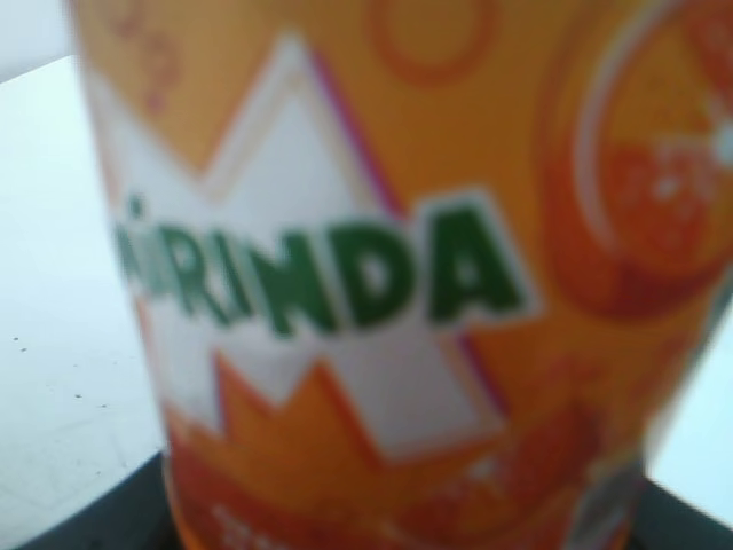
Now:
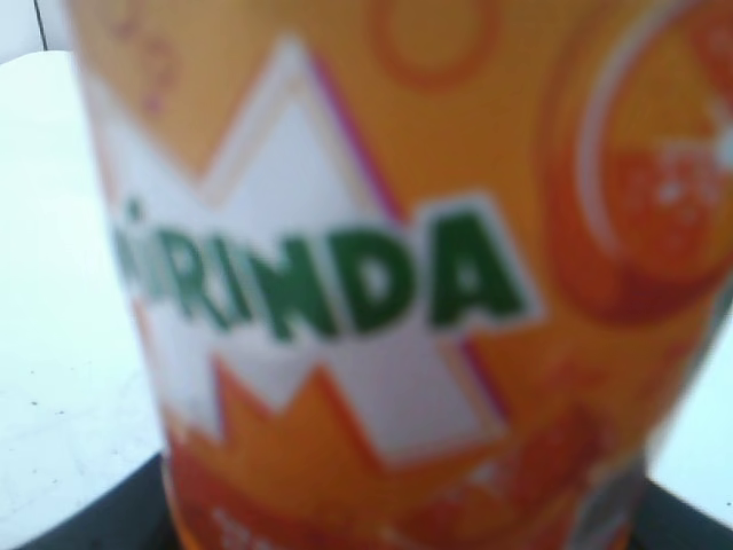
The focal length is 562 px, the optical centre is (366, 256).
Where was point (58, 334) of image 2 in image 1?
[100, 329]
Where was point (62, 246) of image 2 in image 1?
[102, 244]
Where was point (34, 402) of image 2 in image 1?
[78, 395]
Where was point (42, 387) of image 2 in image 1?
[85, 381]
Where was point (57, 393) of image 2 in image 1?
[99, 387]
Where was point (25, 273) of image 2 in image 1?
[67, 269]
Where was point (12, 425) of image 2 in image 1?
[56, 417]
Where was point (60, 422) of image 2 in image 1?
[102, 415]
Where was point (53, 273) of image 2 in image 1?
[93, 270]
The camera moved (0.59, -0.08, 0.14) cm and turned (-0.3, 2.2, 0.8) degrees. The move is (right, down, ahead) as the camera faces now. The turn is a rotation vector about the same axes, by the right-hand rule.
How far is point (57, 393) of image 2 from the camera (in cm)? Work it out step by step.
Match in image 1: (99, 387)
Lens distortion: small
Corrected for the turn = (99, 387) rotated by (0.3, -2.2, -0.8) degrees = (74, 390)
Shift in x = 74 - 57 = 17 px
Pixels from centre = 74 - 366 = -292 px
Depth = (focal length * move right - pixels from centre * move ahead) / shift = (562 * 0.59 - (-292) * 0.14) / 17 = (331.58 - (-40.88)) / 17 = 372.46 / 17 = 21.9 cm
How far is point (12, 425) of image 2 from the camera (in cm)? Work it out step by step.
Match in image 1: (56, 417)
Lens distortion: small
Corrected for the turn = (56, 417) rotated by (0.3, -2.2, -0.8) degrees = (30, 422)
Shift in x = 30 - 12 = 18 px
Pixels from centre = 30 - 366 = -336 px
Depth = (focal length * move right - pixels from centre * move ahead) / shift = (562 * 0.59 - (-336) * 0.14) / 18 = (331.58 - (-47.04)) / 18 = 378.62 / 18 = 21.0 cm
